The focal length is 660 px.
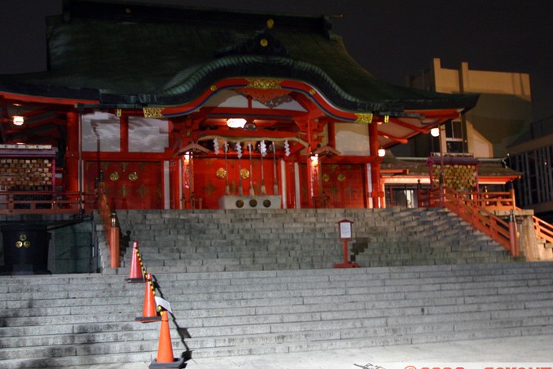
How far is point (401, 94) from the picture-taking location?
2242 centimetres

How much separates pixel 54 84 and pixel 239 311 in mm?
10480

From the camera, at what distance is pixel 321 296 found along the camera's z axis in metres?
11.8

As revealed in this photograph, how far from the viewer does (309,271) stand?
12.7 meters

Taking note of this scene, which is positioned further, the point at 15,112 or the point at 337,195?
the point at 337,195

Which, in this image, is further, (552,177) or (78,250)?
(552,177)

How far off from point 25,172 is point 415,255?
10.4m

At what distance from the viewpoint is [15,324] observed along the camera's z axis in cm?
995

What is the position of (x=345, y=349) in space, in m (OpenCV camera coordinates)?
(1.03, 2.45, 9.91)

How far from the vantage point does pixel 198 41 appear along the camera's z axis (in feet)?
81.0

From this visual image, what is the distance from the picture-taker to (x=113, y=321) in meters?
10.2

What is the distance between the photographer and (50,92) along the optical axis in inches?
691

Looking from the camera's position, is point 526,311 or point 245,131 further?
point 245,131

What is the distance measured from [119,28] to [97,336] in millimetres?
17474

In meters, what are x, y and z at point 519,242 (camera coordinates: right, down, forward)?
(6.02, 1.43, 16.43)

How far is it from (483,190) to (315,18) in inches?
410

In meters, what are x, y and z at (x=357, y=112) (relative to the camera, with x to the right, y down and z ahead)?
(2.43, -2.19, 19.92)

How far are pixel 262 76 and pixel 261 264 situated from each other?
22.2 feet

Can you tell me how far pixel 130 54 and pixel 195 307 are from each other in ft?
46.2

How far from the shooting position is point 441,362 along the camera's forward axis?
863cm

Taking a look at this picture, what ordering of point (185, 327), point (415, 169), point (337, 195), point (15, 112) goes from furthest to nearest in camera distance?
point (415, 169) > point (337, 195) > point (15, 112) > point (185, 327)

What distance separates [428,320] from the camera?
36.7 ft

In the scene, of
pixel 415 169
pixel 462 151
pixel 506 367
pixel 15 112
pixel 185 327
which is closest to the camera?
pixel 506 367
